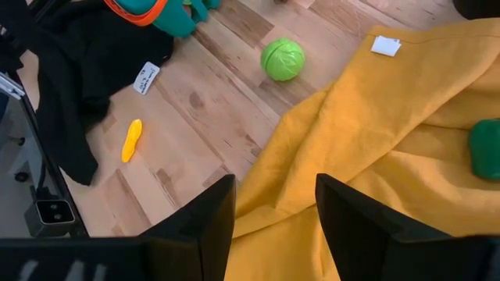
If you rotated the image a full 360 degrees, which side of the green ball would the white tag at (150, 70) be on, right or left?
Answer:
Left
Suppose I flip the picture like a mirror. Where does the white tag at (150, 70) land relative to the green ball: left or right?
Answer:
Right
